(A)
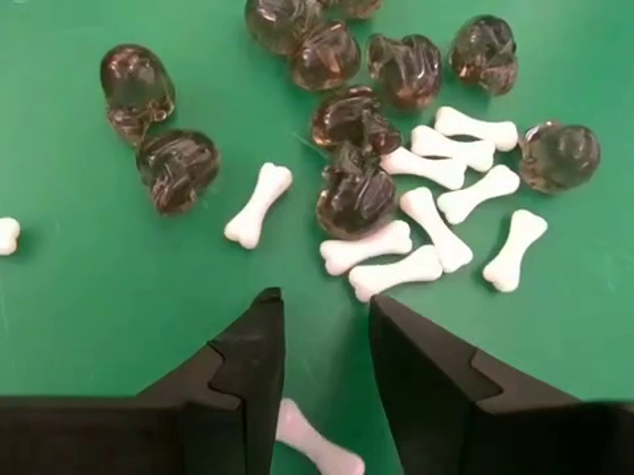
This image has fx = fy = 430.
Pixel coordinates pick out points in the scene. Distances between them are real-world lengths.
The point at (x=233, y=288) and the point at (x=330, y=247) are 3.0 cm apart.
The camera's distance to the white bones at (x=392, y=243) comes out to 12.1 cm.
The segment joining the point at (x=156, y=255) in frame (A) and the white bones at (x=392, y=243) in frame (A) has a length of 6.7 cm.
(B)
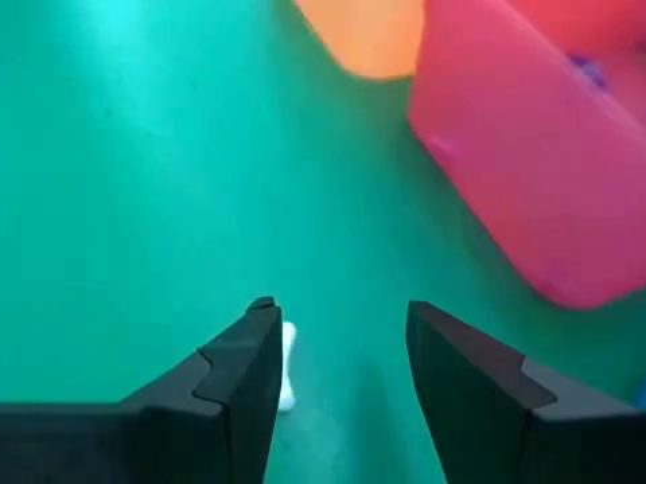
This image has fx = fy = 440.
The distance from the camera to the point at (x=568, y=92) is 11.1 cm.
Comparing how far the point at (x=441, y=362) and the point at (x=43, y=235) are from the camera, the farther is the point at (x=43, y=235).
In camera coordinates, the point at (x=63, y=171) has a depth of 15.9 cm.
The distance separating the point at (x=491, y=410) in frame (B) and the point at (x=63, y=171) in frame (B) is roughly 16.3 cm.
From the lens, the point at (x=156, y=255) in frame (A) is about 11.7 cm away.
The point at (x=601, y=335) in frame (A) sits 12.6 cm from the camera.
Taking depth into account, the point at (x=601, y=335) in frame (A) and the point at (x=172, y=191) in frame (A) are 12.6 cm apart.
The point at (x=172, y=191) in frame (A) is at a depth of 11.0 cm.
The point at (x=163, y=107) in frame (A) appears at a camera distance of 11.9 cm.
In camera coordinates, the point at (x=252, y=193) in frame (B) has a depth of 16.7 cm.
